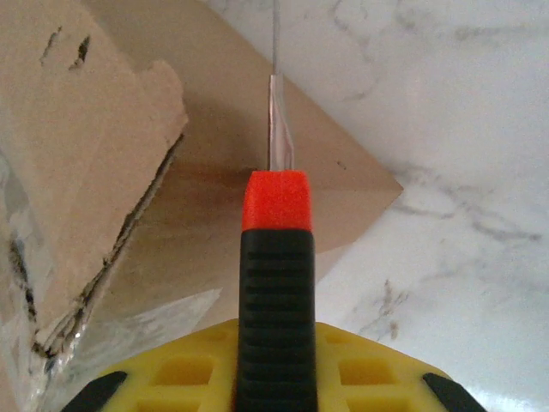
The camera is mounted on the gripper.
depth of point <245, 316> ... 6cm.
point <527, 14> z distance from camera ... 17cm.
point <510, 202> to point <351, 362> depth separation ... 10cm.
